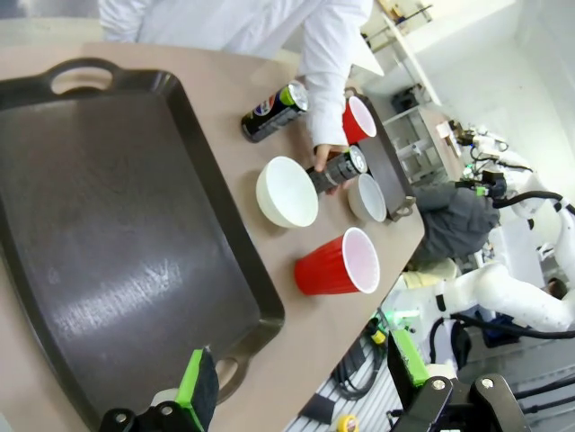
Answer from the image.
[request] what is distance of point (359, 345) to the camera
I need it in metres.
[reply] Around 0.70 metres.
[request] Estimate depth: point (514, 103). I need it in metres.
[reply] Around 3.12 metres.
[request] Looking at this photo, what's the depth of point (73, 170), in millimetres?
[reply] Around 282 millimetres.
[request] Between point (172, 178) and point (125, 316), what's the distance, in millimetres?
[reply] Around 168 millimetres.
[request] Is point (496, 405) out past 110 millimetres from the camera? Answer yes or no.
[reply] No.
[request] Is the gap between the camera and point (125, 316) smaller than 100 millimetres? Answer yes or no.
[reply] No.
